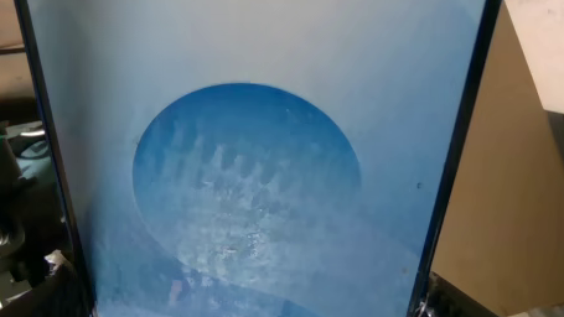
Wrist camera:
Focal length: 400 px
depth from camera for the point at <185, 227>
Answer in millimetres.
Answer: Looks like 81 millimetres.
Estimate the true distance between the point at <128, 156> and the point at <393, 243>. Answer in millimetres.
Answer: roughly 54 millimetres
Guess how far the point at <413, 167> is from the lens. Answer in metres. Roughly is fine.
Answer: It's about 0.08 metres away.
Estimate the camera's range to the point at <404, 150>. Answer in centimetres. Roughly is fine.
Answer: Roughly 7 centimetres from the viewpoint.
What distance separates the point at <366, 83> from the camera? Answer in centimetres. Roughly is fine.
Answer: Its depth is about 7 centimetres.
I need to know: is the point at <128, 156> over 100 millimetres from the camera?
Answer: no
